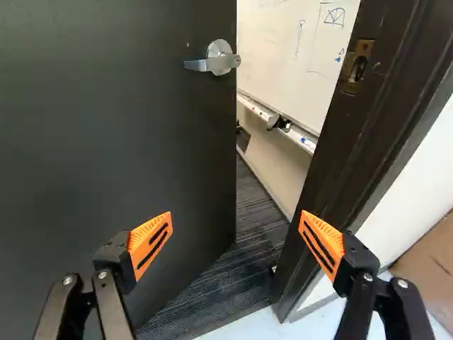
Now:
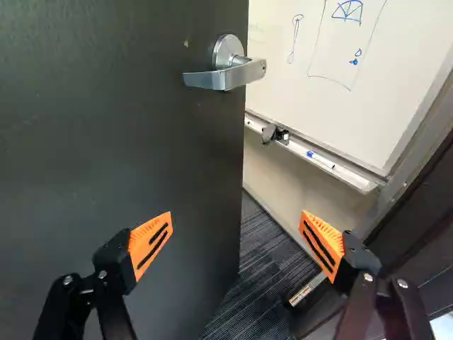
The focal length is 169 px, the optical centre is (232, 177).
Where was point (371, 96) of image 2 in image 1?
hidden
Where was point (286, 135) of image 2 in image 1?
[288, 124]
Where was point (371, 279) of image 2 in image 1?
on the gripper
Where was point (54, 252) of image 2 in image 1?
[110, 144]
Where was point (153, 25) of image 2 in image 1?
[169, 36]
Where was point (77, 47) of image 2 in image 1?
[132, 47]
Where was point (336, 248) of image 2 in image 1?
on the gripper
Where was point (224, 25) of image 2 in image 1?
[217, 34]
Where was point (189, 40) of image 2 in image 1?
[190, 42]
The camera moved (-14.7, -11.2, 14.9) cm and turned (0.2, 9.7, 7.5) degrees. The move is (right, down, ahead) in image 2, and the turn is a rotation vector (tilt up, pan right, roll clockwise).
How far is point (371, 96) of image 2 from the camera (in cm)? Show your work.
Same point in image 1: hidden, so can't triangulate
Depth ≈ 47.9 cm
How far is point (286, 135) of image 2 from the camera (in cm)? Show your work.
Same point in image 1: (288, 124)
Lens distortion: small
With the camera's turn undone = (288, 124) rotated by (-0.2, -9.7, -7.5) degrees = (251, 122)
Parallax in x = 251 - 286 = -35 px
Pixels from centre = 251 - 232 = 19 px
Depth = (focal length * move right - pixels from centre * move ahead) / parallax = (169 * (-14.7) - 19 * 14.9) / (-35) = (-2484.3 - 283.1) / (-35) = -2767.4 / (-35) = 79.1 cm
